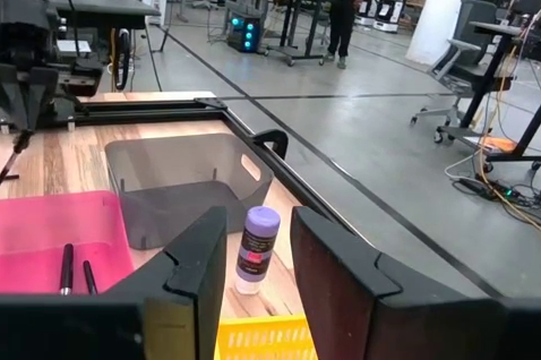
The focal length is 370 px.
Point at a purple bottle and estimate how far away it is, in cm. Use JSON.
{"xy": [264, 219], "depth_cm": 35.9}
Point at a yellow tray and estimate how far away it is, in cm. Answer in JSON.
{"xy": [254, 337], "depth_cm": 30.7}
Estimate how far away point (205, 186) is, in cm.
57.5
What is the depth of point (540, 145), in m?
3.113
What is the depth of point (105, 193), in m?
0.410
